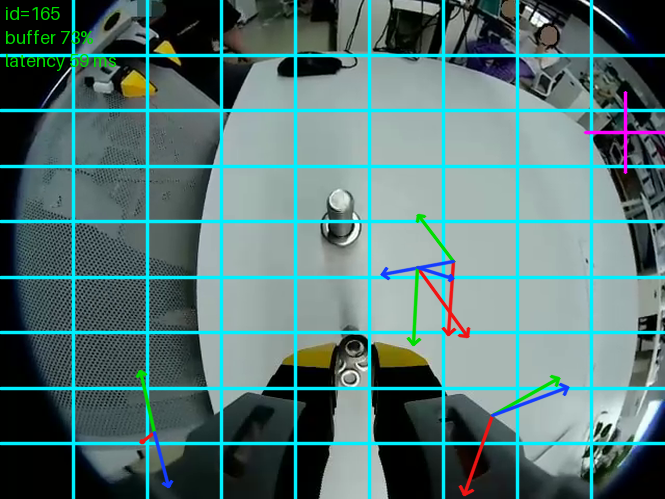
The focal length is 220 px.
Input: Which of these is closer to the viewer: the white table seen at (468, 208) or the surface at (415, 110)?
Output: white table seen at (468, 208)
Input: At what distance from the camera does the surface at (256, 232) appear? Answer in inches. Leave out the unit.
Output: 8
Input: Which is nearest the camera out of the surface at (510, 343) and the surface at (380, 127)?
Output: surface at (510, 343)
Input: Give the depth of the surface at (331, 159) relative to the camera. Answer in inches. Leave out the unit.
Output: 9
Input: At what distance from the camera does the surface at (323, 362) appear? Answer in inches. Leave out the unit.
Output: 3
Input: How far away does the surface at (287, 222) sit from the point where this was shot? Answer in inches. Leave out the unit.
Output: 9
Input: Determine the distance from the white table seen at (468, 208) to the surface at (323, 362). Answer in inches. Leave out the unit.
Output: 9
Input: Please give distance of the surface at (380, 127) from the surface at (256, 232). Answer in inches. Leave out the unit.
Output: 8
